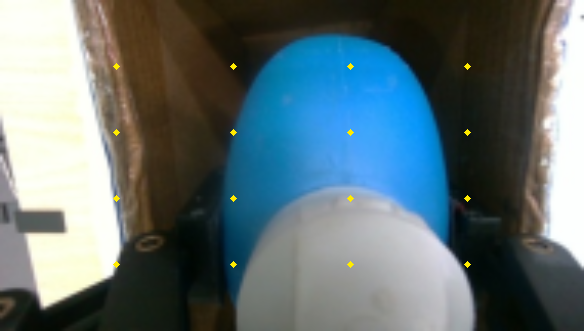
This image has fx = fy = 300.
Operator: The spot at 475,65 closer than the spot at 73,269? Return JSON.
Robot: {"value": true}
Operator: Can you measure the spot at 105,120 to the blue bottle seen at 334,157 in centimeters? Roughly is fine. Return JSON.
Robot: {"value_cm": 5}
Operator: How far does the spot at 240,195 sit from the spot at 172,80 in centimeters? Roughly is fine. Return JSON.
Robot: {"value_cm": 5}
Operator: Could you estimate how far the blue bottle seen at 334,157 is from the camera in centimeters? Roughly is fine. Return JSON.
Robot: {"value_cm": 7}
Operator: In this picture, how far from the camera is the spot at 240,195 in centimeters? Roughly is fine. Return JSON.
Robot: {"value_cm": 8}
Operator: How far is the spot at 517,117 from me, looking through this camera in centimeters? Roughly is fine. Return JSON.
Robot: {"value_cm": 7}
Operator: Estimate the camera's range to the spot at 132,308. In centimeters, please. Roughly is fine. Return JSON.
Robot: {"value_cm": 5}
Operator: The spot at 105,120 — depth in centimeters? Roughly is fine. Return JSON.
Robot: {"value_cm": 7}
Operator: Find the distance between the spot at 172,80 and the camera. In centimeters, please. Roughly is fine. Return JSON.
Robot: {"value_cm": 10}
